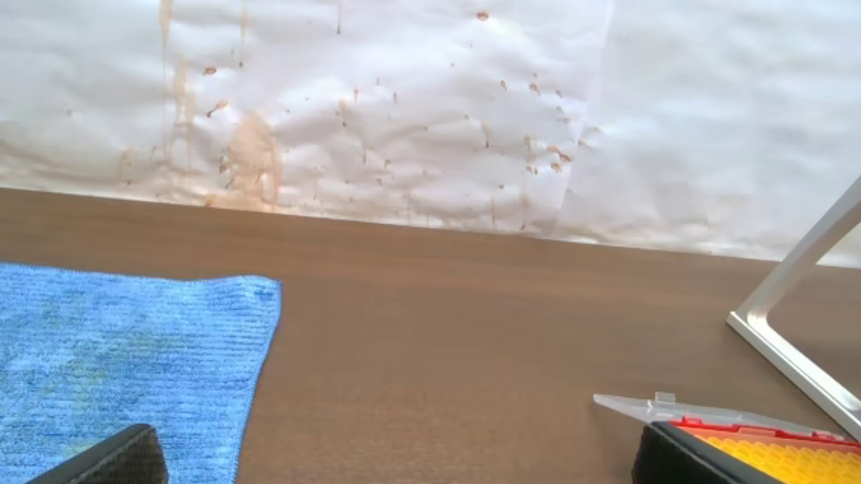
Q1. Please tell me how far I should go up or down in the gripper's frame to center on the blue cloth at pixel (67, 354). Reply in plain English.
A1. Move 13.3 cm down.

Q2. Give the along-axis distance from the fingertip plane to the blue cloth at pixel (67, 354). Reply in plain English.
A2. Around 19.9 cm to go.

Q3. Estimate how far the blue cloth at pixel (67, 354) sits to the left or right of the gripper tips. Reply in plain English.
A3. Estimate: 24.2 cm to the left.

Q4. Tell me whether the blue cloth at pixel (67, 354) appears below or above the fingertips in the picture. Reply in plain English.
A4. In the picture, the blue cloth at pixel (67, 354) is above the fingertips.

